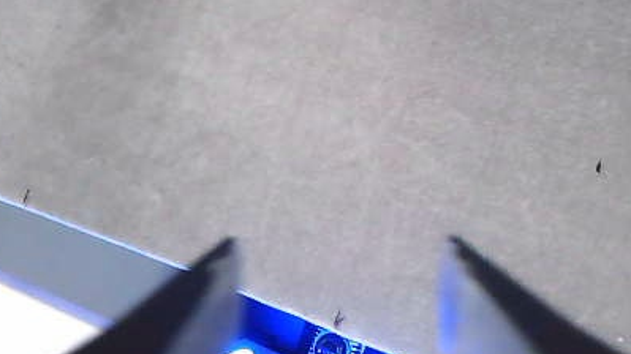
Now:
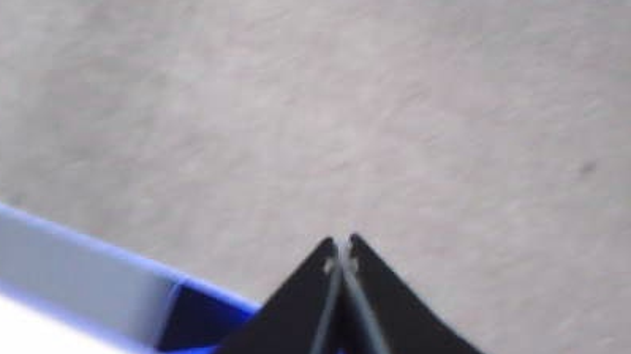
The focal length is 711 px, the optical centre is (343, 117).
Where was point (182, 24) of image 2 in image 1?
[191, 23]
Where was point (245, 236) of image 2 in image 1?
[255, 234]
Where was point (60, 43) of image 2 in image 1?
[70, 42]
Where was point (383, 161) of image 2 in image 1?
[392, 160]
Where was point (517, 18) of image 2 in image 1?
[526, 16]
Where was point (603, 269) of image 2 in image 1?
[612, 268]
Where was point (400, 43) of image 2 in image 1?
[409, 42]
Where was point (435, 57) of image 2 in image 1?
[444, 56]
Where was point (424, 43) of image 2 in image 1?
[433, 42]
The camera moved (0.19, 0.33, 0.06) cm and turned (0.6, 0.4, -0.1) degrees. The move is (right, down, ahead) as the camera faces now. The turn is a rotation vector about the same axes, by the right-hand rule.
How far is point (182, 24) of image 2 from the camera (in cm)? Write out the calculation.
Match in image 1: (191, 23)
Lens distortion: small
Without the rotation = (191, 23) rotated by (-0.6, -0.4, 0.1) degrees = (186, 30)
Parallax in y = 30 - 24 = 6 px, too small to triangulate
Depth by eye ≈ 44.8 cm
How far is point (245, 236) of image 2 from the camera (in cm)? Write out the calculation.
Match in image 1: (255, 234)
Lens distortion: small
Without the rotation = (255, 234) rotated by (-0.6, -0.4, 0.1) degrees = (250, 242)
Parallax in y = 242 - 236 = 6 px, too small to triangulate
Depth by eye ≈ 41.8 cm
